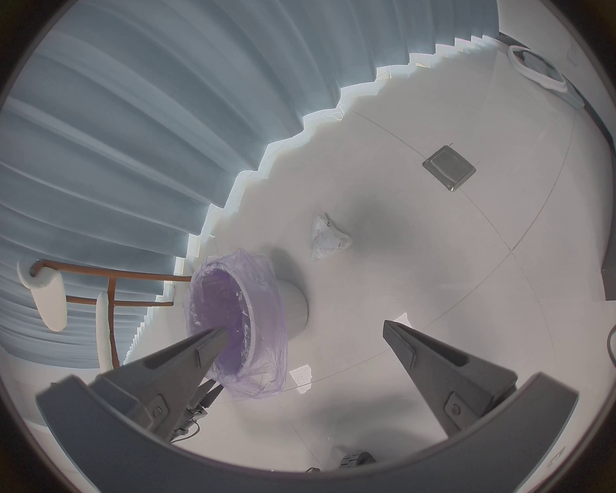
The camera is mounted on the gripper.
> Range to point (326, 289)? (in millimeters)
449 millimeters
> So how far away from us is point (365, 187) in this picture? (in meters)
0.455 meters
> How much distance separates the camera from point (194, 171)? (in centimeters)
51.8 centimeters
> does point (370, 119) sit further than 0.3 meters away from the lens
yes
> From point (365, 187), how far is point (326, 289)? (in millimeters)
305 millimeters
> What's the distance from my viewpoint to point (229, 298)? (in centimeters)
37.2 centimeters
